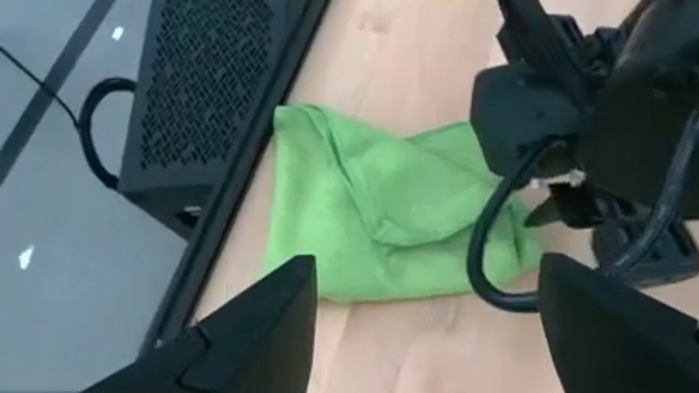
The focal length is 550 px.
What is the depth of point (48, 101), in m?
1.626
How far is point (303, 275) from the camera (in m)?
0.094
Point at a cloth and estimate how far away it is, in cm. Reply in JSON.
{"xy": [381, 195], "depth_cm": 40.5}
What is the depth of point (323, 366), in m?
0.389
